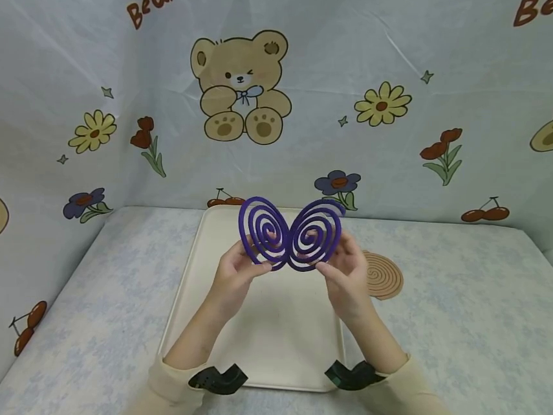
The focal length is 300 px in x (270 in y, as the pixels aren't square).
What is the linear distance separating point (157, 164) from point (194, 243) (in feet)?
0.690

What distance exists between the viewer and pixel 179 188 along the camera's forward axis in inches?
28.21

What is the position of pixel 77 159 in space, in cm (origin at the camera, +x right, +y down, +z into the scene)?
(-33.8, -9.1, 49.8)

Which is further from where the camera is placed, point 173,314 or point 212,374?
point 173,314

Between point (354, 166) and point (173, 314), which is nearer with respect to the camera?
point (173, 314)

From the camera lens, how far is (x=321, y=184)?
2.266 ft

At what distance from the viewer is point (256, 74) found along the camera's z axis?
1.663 feet

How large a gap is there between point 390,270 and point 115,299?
21.82 inches

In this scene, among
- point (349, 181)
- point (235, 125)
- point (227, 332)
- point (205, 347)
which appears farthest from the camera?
point (349, 181)

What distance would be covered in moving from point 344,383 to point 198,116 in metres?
0.520

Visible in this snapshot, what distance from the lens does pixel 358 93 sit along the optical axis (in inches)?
20.51

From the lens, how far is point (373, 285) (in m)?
0.611

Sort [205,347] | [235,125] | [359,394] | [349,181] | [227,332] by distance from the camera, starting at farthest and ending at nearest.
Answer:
[349,181] → [235,125] → [227,332] → [359,394] → [205,347]

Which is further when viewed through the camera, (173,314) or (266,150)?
(266,150)

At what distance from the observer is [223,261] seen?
0.404 meters

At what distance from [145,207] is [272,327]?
47.4 centimetres

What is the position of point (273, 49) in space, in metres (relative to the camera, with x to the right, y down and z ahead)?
(-0.004, -0.276, 0.480)

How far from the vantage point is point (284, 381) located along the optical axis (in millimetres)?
473

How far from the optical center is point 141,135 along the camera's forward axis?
2.104ft

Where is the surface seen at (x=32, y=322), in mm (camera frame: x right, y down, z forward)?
(-433, 226, 515)

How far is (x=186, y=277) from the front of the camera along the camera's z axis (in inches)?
23.88

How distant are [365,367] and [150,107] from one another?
61.6 centimetres

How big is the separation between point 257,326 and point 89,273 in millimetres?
372
